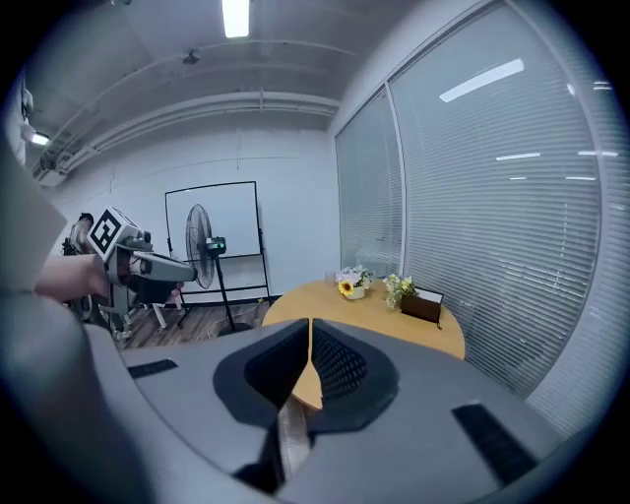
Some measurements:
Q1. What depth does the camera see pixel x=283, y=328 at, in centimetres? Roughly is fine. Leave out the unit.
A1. 10

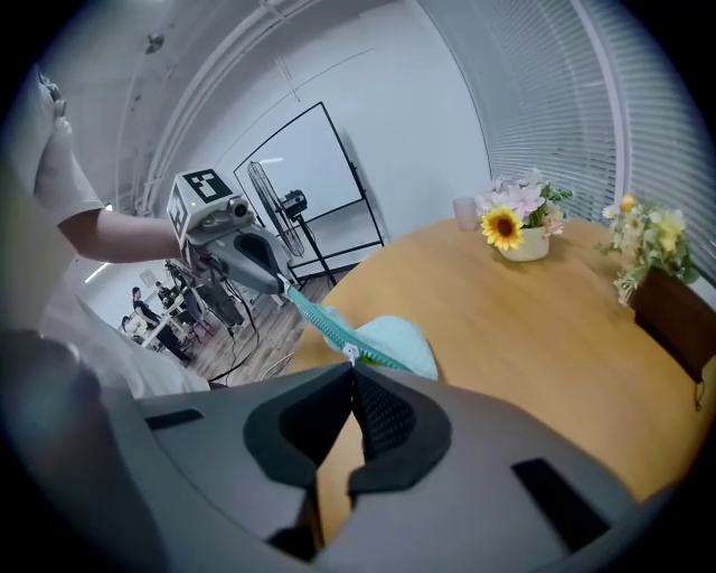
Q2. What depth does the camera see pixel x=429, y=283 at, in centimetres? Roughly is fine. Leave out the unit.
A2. 38

